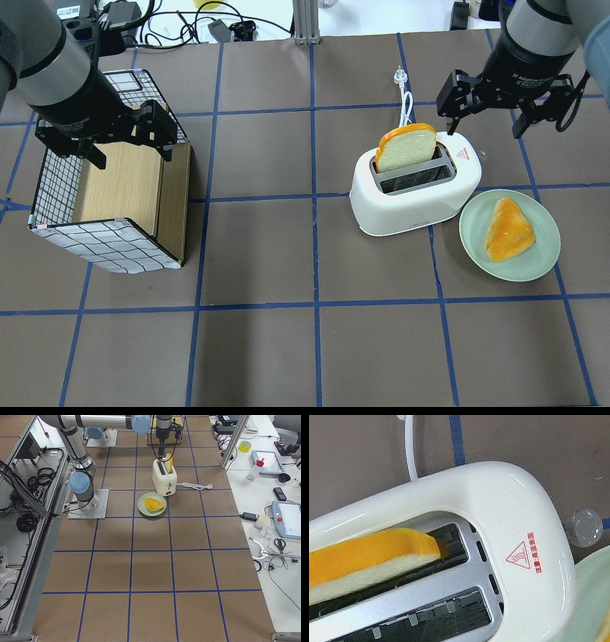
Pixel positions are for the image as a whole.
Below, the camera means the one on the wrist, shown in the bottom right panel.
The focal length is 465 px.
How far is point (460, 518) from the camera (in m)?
0.283
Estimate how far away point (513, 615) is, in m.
0.290
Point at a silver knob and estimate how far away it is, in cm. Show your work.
Pixel: (584, 525)
Opposite edges: (571, 515), (598, 542)
Apparent size = sqrt((598 - 571)**2 + (542 - 515)**2) = 38 px
Physical size ~ 2.5 cm
Depth = focal length * physical size / apparent size = 465 * 2.5 / 38 = 30.6 cm
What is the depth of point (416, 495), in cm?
27.7
